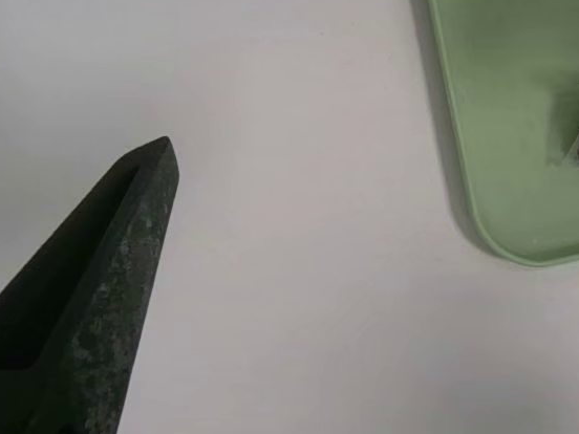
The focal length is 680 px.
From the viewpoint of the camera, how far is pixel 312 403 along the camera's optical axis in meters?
0.331

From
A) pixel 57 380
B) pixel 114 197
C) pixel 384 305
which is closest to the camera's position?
pixel 57 380

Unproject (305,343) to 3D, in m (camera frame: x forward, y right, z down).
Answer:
(0.333, 0.009, 0.061)

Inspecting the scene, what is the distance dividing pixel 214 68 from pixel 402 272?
0.137 metres

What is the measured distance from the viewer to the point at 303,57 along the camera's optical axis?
339mm

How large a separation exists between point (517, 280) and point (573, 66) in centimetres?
11.6

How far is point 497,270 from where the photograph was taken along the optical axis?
0.333m

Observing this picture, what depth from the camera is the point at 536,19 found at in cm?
33.6

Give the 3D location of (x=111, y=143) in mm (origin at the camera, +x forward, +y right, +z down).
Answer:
(338, -84, -36)

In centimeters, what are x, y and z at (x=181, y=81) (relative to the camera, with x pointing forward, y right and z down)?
(33.9, -5.2, -6.7)

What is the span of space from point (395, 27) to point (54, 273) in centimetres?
28.0

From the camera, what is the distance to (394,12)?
34.0cm

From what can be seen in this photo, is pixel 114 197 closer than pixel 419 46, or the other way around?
pixel 114 197

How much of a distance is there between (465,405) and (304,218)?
121 mm

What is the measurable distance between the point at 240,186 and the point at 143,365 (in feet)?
0.315

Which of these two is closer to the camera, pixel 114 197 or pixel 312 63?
pixel 114 197

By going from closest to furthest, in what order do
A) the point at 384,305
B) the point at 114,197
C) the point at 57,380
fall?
the point at 57,380, the point at 114,197, the point at 384,305

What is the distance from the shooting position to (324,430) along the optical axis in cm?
33.1

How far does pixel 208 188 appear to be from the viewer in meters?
0.337

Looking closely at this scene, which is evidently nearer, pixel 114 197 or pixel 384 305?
pixel 114 197

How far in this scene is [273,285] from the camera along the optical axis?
0.334 metres

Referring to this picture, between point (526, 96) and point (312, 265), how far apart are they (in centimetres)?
13.9

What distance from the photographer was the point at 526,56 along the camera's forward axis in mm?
335
